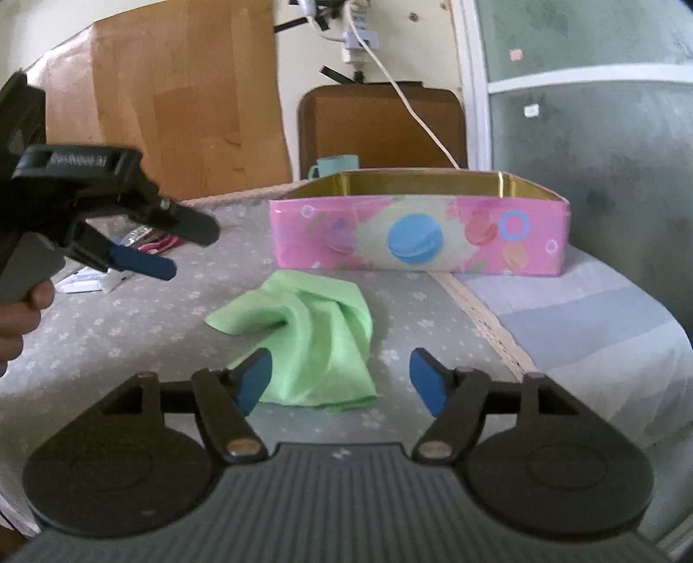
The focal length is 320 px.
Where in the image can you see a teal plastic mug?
(336, 167)

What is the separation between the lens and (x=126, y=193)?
114mm

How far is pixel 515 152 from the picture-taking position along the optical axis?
0.510 metres

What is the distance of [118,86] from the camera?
455mm

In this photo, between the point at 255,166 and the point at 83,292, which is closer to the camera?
the point at 83,292

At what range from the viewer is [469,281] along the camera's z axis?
22.1cm

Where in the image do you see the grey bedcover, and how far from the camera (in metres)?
(130,329), 0.193 metres

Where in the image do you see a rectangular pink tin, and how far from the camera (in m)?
(418,236), 0.243 m

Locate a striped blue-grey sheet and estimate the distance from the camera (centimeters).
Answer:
(585,321), 14.8 centimeters

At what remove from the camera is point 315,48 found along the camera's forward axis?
1.702 feet

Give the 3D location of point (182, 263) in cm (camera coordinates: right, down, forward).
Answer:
(-19.3, -2.1, 34.4)

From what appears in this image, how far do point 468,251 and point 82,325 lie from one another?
0.326m

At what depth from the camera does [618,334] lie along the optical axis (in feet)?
0.423

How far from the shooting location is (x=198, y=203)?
587 millimetres

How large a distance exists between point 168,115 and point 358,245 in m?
0.539

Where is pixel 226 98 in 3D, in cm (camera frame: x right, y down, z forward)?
(-23.5, -35.8, 52.6)

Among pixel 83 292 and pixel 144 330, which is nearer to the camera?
pixel 144 330

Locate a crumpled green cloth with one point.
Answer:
(303,334)

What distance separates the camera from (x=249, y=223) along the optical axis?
0.552 metres

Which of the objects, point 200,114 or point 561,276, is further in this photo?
point 200,114

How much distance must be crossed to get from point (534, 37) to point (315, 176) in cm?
49.5

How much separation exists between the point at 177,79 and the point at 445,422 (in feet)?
2.314
